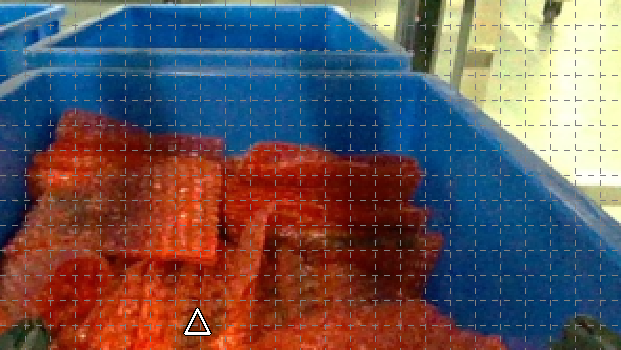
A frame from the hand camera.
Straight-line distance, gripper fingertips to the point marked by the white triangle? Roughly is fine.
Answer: 0.24 m
